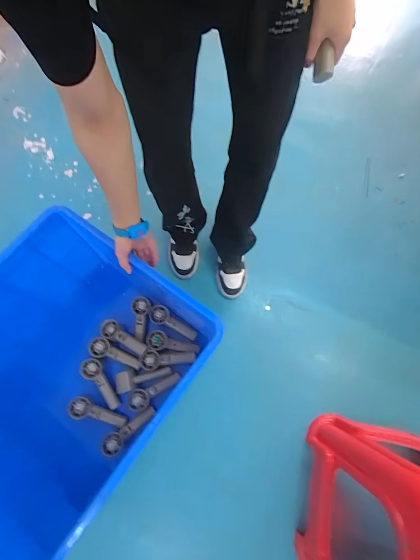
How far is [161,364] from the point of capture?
2.709 ft

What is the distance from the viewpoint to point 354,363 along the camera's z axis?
38.79 inches

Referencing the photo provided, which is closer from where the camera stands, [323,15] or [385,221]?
[323,15]

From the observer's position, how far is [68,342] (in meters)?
0.856

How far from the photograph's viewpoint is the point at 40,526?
0.671m

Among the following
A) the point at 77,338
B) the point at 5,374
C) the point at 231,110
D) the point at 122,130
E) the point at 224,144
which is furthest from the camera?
the point at 77,338

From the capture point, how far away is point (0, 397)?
2.313 ft

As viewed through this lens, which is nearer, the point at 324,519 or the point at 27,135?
the point at 324,519

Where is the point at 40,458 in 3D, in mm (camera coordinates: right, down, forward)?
(-431, 452, 739)

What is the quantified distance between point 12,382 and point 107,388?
228mm

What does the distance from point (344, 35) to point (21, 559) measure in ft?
3.742

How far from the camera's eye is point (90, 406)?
0.796 meters

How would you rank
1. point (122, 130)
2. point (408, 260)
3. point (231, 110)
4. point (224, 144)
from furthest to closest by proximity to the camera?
point (408, 260)
point (224, 144)
point (231, 110)
point (122, 130)

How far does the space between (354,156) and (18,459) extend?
1.539 meters

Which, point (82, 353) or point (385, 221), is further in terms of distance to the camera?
point (385, 221)

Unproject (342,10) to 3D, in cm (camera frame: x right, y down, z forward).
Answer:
(18.5, -37.6, 38.8)

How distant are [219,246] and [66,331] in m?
0.522

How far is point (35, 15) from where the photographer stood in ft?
0.794

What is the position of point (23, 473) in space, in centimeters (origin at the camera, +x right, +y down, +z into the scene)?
(-44.8, 46.3, 70.0)

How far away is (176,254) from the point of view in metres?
0.921

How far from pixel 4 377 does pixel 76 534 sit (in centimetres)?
41.6

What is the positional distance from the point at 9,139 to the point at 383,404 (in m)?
1.681

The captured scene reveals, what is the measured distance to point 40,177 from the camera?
1.064m
